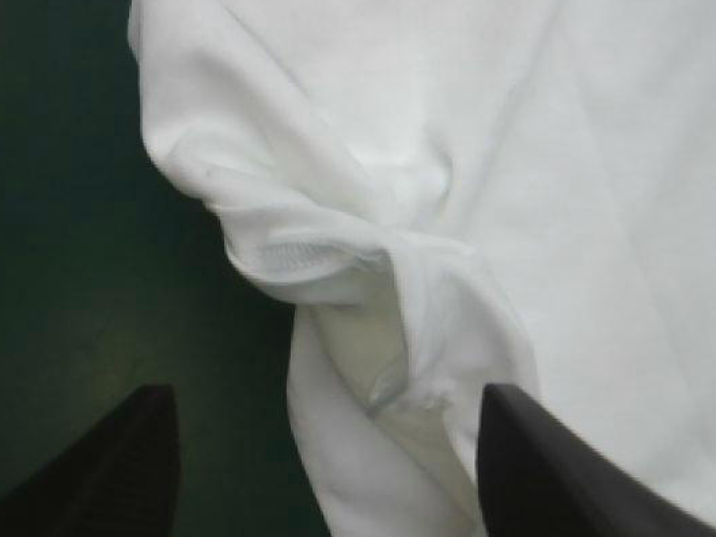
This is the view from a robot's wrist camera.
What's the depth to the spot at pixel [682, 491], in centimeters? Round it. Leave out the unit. 21
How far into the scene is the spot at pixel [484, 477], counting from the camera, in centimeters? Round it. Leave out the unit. 12
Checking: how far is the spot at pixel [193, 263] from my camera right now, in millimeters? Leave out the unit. 212
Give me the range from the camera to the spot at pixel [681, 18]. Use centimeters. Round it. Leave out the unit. 20
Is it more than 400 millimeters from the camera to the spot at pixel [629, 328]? No
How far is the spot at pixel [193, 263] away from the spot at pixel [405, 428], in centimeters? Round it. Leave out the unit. 8
